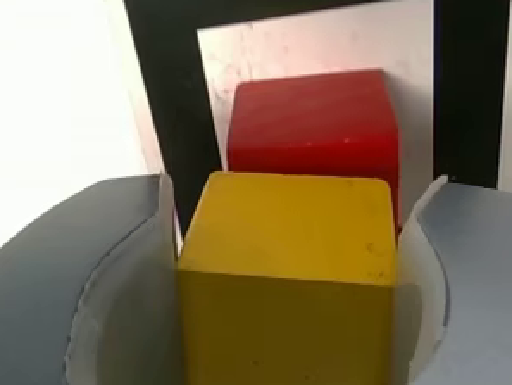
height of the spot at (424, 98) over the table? 0.0 cm
